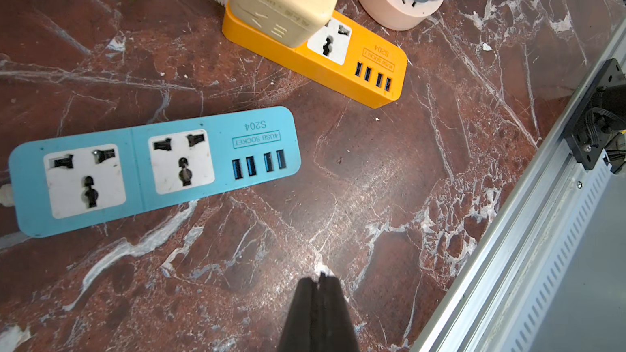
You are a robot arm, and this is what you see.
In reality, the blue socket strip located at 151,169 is 4.8 centimetres wide.
